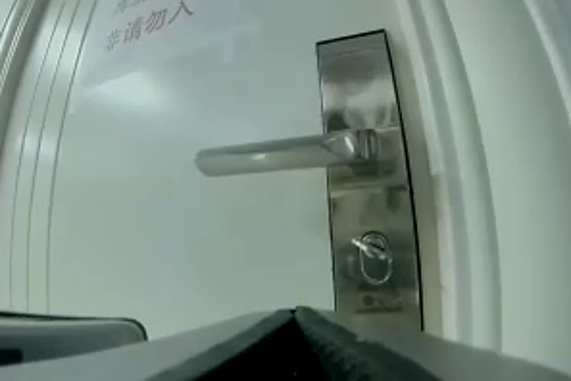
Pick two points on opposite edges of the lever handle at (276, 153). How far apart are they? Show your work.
Real size ≈ 13.3 cm
Opposite edges: (195, 161), (378, 144)
Size in the image = √((378 − 195)² + (161 − 144)²) = 184 px
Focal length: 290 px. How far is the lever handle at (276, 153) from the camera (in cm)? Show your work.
Depth = focal length × real size / size in the image = 290 × 13.3 / 184 = 21.0 cm
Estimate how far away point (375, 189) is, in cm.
22.5
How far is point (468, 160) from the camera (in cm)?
18.6
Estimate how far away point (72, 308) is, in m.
0.329
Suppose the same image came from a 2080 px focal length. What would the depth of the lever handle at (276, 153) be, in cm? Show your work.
Depth = focal length × real size / size in the image = 2080 × 13.3 / 184 = 150.3 cm
